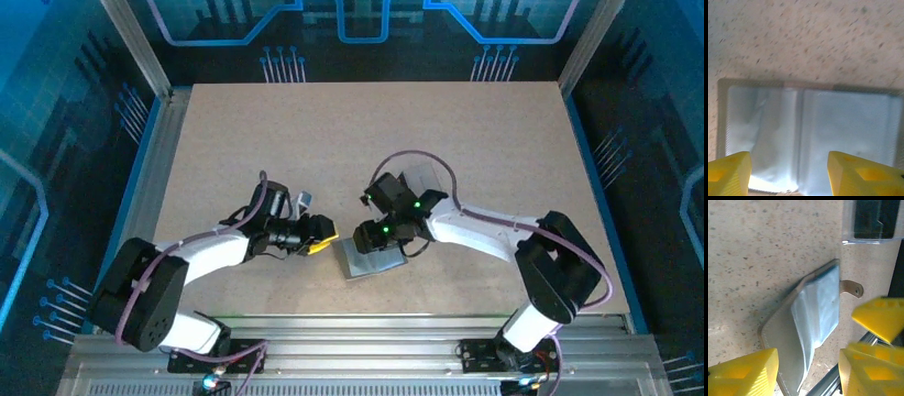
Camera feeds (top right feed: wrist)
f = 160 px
Only counting the approach direction, the card holder seen at <810, 134> is forward of the fingertip plane by 0.04 m.
Measured against the claw, the card holder seen at <810, 134> lies right.
